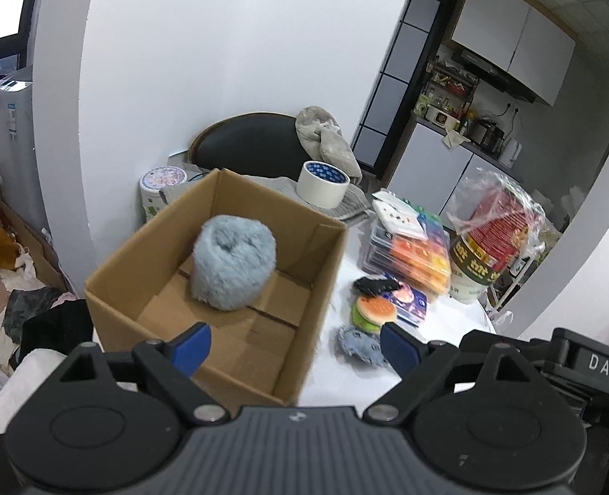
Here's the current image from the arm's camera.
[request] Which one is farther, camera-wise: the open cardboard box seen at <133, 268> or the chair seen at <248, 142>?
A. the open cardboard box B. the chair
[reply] B
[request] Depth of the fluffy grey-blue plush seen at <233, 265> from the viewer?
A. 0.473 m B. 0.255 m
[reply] B
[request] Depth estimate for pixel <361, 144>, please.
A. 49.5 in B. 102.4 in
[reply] B
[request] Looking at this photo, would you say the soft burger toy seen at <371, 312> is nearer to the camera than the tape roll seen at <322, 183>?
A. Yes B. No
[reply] A
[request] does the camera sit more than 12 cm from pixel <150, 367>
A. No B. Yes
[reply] A
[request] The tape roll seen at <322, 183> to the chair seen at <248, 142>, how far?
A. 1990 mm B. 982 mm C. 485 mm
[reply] C
